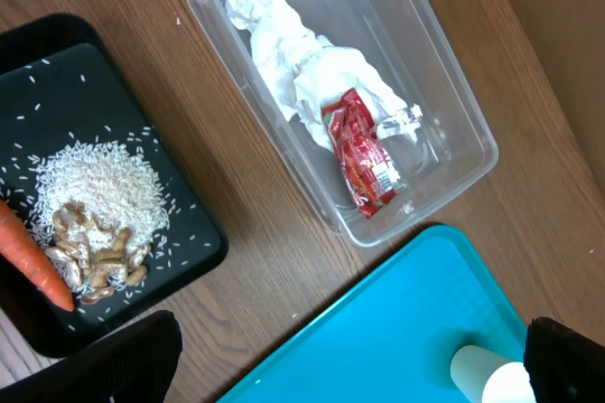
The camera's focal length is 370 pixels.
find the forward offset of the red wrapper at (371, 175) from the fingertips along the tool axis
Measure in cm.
29.9 centimetres
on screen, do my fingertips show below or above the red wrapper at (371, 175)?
Below
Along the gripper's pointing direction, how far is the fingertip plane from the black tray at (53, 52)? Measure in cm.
30.6 centimetres
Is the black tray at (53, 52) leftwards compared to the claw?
Yes
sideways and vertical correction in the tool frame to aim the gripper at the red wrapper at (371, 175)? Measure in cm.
Right: 1.8 centimetres, down: 7.6 centimetres
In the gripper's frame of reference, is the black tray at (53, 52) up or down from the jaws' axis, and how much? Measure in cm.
Up: 4.9 centimetres
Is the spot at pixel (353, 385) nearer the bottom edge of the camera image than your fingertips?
Yes
